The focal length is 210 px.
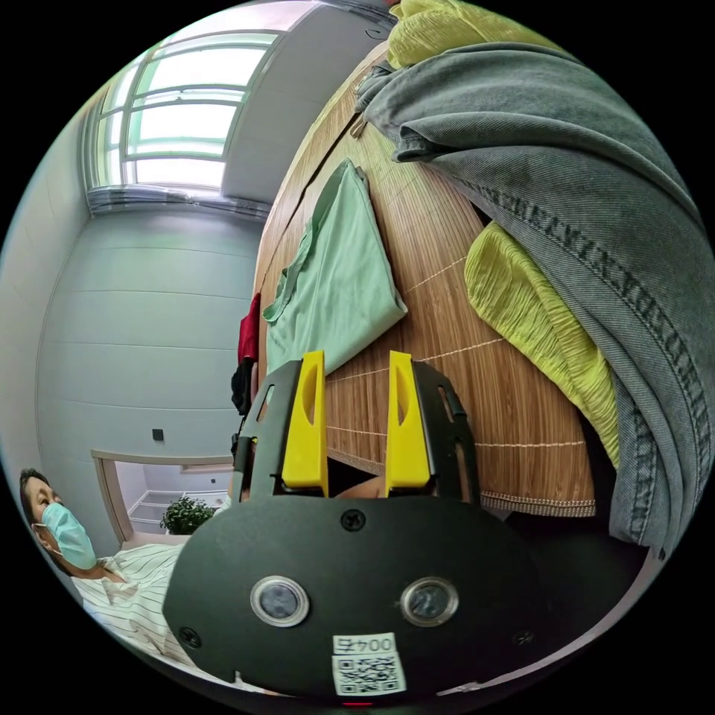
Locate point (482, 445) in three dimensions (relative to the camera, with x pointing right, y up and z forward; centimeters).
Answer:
(9.6, -6.6, 13.8)

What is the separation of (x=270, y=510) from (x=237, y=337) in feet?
7.98

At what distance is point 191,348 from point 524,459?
2488 millimetres

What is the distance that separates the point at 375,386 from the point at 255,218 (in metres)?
3.15

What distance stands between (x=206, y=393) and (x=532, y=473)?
237.1 cm

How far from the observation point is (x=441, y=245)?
0.18 metres

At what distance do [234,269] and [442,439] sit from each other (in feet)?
9.39

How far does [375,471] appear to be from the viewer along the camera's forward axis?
23.2 cm

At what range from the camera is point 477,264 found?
129 millimetres

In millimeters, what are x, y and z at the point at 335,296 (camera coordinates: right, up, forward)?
(-41, 109, 339)

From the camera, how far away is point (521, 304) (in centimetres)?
11.4

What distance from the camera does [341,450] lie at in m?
0.30

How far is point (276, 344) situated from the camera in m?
0.69

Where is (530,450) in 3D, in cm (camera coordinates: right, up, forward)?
(11.8, -6.1, 10.6)

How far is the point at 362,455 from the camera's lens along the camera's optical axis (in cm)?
26.2

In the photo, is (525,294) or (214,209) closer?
(525,294)

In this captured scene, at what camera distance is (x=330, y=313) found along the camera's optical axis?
1.161 ft

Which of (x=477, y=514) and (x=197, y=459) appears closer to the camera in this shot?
(x=477, y=514)

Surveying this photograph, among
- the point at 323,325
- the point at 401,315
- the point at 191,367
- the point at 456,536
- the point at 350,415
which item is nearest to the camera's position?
the point at 456,536

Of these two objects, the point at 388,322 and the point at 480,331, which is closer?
the point at 480,331

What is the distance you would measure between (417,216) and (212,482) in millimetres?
5432

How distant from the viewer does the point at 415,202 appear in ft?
0.68

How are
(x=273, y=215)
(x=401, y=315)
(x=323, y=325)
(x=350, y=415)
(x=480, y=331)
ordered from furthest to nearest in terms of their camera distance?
(x=273, y=215), (x=323, y=325), (x=350, y=415), (x=401, y=315), (x=480, y=331)
